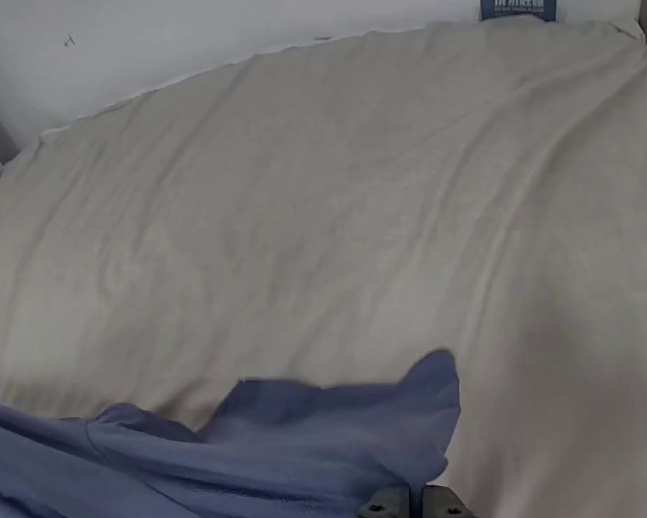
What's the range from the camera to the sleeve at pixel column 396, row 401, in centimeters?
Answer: Approximately 24.3 centimetres.
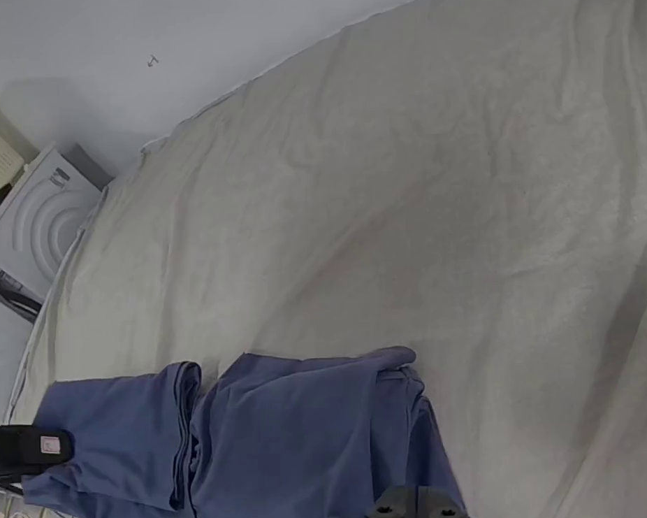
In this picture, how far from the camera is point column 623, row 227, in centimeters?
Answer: Roughly 21.8 centimetres from the viewpoint.
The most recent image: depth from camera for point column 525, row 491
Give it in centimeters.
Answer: I'd estimate 16.8 centimetres.
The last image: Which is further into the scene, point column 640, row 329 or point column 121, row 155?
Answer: I'd go with point column 121, row 155.
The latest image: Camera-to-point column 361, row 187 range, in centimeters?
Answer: Around 41.3 centimetres.
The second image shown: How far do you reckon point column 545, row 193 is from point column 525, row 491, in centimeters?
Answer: Around 22.1 centimetres, point to point.
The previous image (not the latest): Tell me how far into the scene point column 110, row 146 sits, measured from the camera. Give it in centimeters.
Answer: Roughly 78.8 centimetres from the viewpoint.
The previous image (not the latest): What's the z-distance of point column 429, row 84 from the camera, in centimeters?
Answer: I'd say 53.1 centimetres.
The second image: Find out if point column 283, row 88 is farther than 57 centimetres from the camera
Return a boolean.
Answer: True
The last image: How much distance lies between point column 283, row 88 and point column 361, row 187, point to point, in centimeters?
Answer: About 55.4 centimetres.
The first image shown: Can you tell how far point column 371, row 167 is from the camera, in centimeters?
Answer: 41.9 centimetres, roughly.
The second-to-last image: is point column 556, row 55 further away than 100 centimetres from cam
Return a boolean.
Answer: False
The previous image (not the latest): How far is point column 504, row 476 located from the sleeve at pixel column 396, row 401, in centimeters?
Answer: They're about 8.5 centimetres apart.
